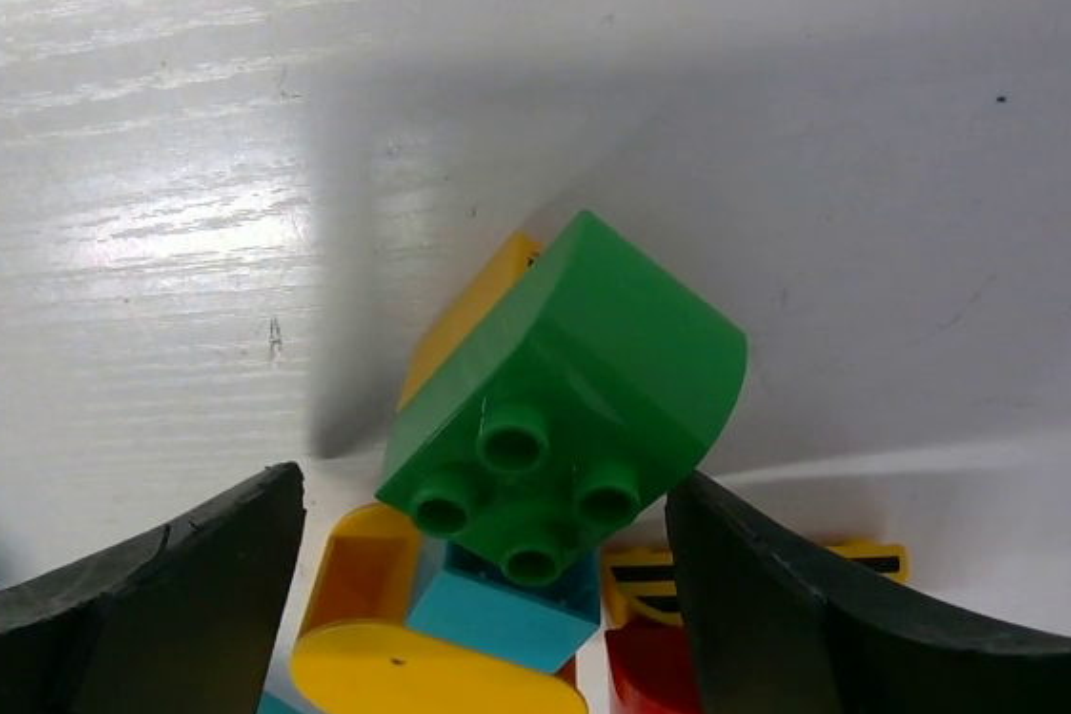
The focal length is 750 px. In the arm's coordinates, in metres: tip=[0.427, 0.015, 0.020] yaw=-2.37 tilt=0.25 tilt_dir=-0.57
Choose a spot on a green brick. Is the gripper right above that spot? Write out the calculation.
Green brick: at (589, 393)
Going straight down, the gripper lands at: (481, 482)
Offset right in the picture ≈ 0.018 m
Offset up in the picture ≈ 0.045 m
Picture right, in the arm's axes = (cos(yaw), sin(yaw)) = (cos(-2.37), sin(-2.37)) = (-0.717, -0.697)
Picture up, in the arm's axes = (-sin(yaw), cos(yaw)) = (0.697, -0.717)
Move = offset right * picture right + offset up * picture up = 0.018 * (-0.717, -0.697) + 0.045 * (0.697, -0.717) = (0.018, -0.045) m
New position = tip + move = (0.427, 0.015) + (0.018, -0.045) = (0.445, -0.030) m
Length of the move = sqrt(0.018^2 + (-0.045)^2) = 0.048 m
Lined up (within 0.02 m)? 0.048 >= 0.02, so no
